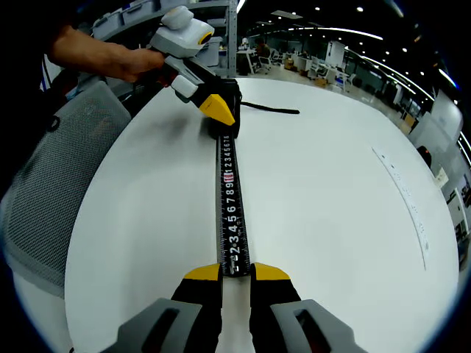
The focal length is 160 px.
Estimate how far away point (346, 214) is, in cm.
16.2
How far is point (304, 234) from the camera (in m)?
0.149
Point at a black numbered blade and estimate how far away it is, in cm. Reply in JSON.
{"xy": [234, 259], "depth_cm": 11.2}
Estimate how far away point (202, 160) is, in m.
0.209
